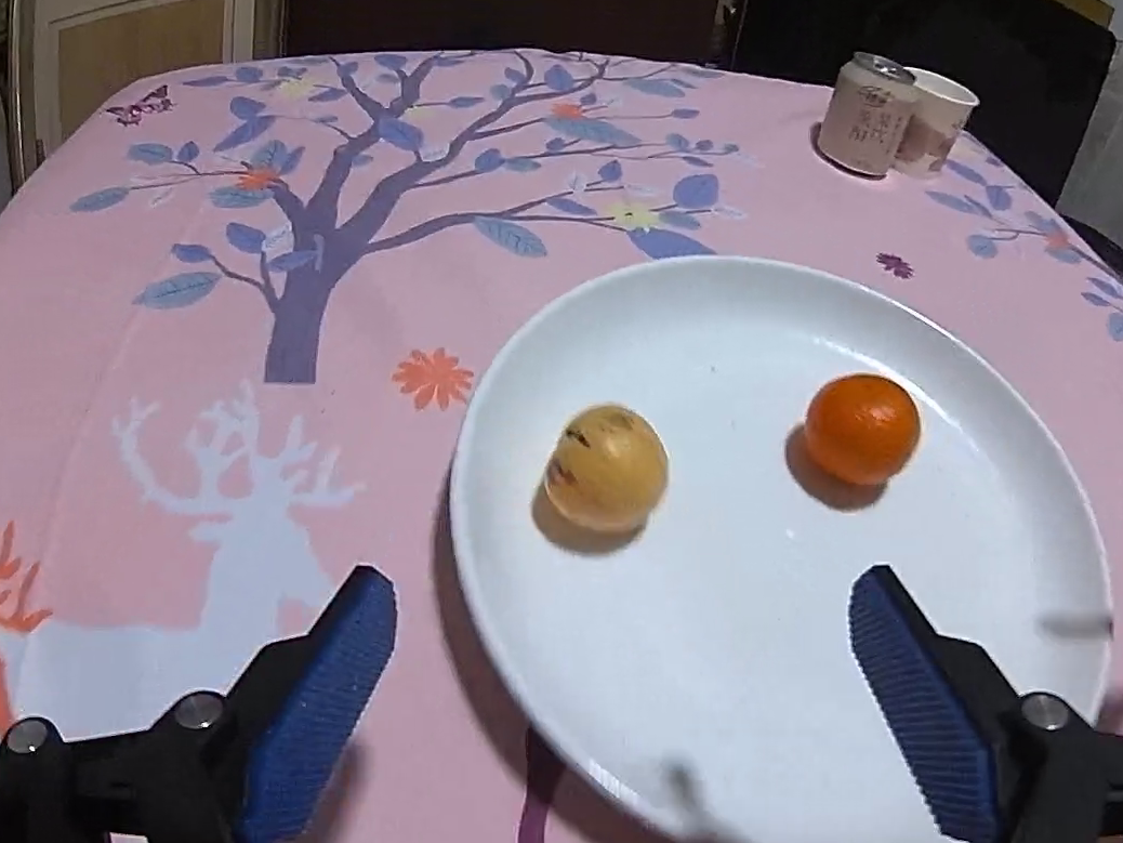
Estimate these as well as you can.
Question: Which would the camera see as farther away: the pale yellow fruit seen at column 609, row 458 or the can seen at column 868, row 112?
1. the can
2. the pale yellow fruit
Answer: 1.

Question: Give your best guess for how wide the pale yellow fruit seen at column 609, row 458 is.
1. 3.7 cm
2. 6.7 cm
3. 22.3 cm
4. 12.2 cm
Answer: 1.

Question: Let me know the depth of the paper cup seen at column 940, row 102.
1. 45.8 cm
2. 30.8 cm
Answer: 1.

